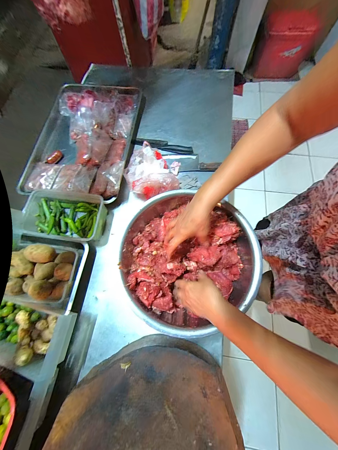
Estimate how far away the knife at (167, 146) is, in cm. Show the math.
Edges: (135, 139), (193, 153)
Real size parallel to the image plane: about 25.0 cm
Size in pixels = sqrt((193 - 135)^2 + (153 - 139)^2) = 60 px
Focal length: about 160 px
Distance from the camera = focal length * real size / size in pixels = 160 * 25.0 / 60 = 66.7 cm
